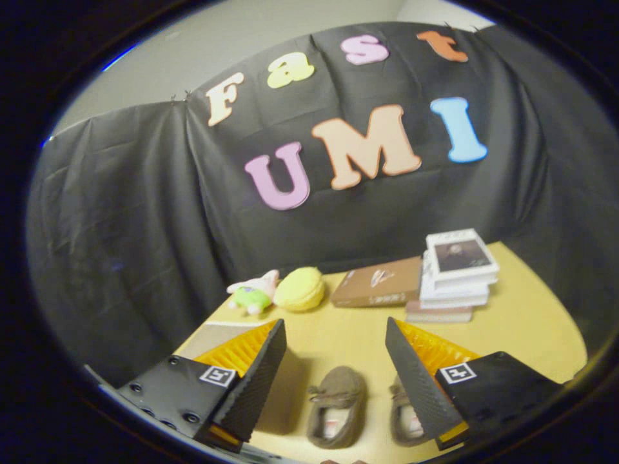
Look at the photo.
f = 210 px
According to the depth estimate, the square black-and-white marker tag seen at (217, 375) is 2.5 in from the camera.
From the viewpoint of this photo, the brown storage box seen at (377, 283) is 23.2 in away.
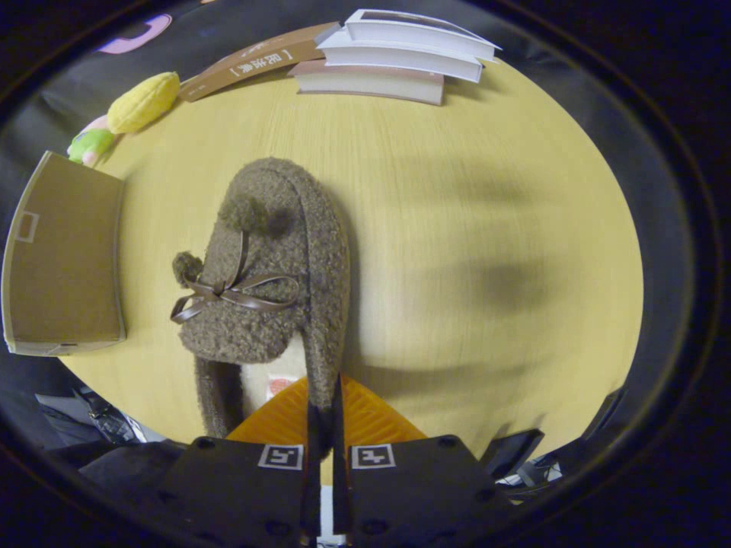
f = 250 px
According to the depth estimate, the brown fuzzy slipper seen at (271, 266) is 4.4 in from the camera.
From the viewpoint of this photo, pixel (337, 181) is 7.8 in away.
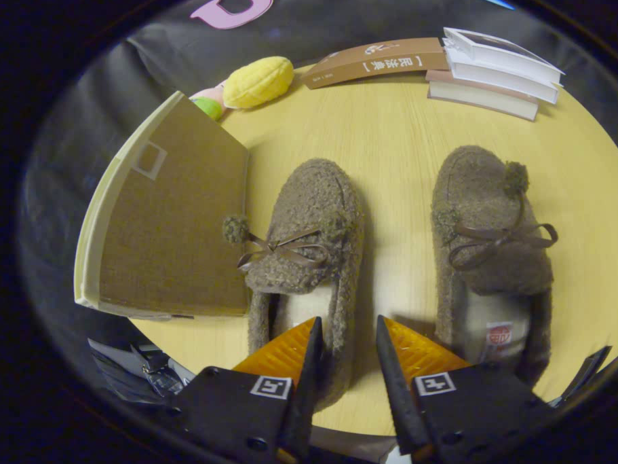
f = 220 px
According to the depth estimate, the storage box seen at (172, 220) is 6.9 in from the camera.
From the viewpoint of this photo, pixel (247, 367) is 3.2 in away.
